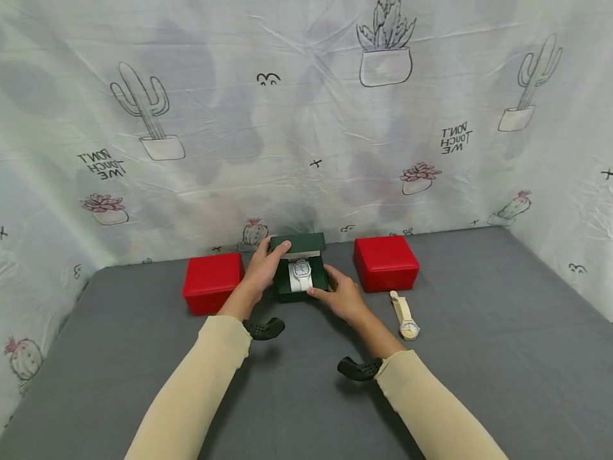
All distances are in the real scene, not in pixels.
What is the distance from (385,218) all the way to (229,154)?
1.258 ft

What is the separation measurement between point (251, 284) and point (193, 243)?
275mm

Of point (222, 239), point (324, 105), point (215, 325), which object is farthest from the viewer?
point (222, 239)

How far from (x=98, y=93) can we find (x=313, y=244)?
42.3 centimetres

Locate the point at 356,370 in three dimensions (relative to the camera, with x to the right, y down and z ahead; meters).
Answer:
(0.070, 0.219, 0.421)

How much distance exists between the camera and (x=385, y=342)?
0.445m

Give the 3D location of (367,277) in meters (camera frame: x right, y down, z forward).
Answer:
(0.118, 0.102, 0.581)

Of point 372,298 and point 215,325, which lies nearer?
point 215,325

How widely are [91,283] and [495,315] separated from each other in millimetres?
823

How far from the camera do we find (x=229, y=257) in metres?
0.604

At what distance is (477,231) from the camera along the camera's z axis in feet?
2.524

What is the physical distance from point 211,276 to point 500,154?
2.049ft

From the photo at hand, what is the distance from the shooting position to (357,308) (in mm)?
492

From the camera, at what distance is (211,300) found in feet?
1.806

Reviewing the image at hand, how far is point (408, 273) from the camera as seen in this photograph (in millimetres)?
581

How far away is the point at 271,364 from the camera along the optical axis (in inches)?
19.47

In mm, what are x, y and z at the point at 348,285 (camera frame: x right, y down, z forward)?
(76, 111, 538)

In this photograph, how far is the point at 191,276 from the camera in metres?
0.556

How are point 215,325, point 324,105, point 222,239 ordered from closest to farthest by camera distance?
point 215,325, point 324,105, point 222,239

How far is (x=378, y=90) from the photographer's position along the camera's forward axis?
478 millimetres

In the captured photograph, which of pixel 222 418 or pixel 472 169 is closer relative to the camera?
pixel 222 418

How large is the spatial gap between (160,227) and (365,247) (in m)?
0.433

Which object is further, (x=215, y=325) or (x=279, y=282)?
(x=279, y=282)
